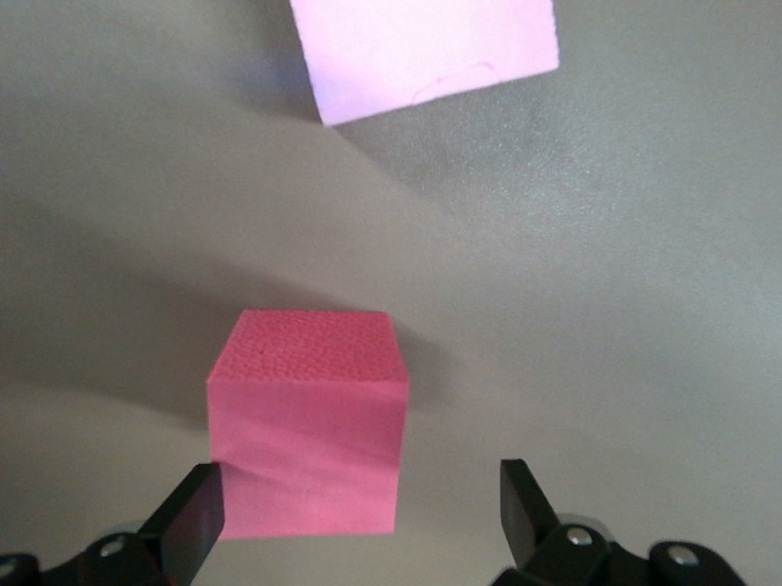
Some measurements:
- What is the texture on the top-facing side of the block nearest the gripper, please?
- Bumpy and pebbled
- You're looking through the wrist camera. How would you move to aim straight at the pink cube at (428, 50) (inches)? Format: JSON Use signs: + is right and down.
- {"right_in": 0.7, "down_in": -4.9}
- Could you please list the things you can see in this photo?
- There are two pink blocks on a plain grey surface, along with two black gripper fingers.
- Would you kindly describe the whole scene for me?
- A black two-fingered gripper reaches in from the bottom of the view over a smooth, greyish surface. A bright pink block sits between its fingers, close to the left one, while a paler, brightly lit pink block is partly cut off at the top. Soft shadows spread across the surface around the blocks.
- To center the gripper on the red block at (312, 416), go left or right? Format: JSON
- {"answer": "left"}
